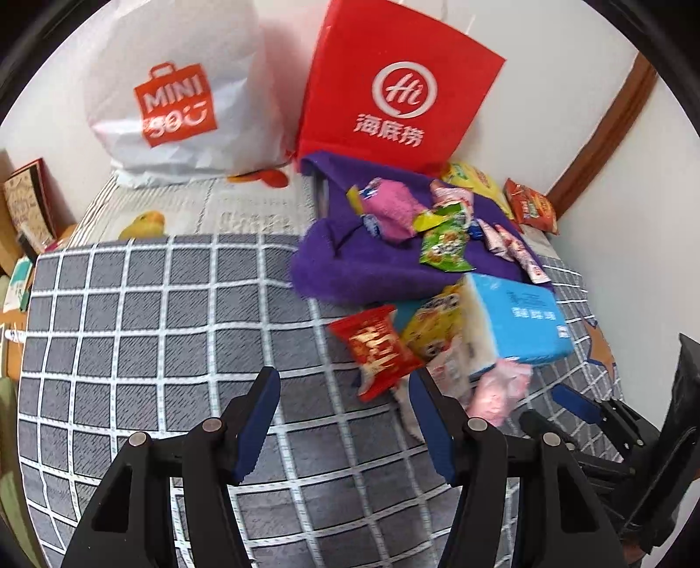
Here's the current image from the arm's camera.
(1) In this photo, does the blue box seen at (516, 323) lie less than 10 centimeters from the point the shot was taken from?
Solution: No
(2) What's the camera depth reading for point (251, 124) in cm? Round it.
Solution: Relative to the camera, point (251, 124) sits at a depth of 24 centimeters.
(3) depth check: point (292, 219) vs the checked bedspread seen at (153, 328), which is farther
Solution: Between point (292, 219) and the checked bedspread seen at (153, 328), the one lying at greater depth is point (292, 219).
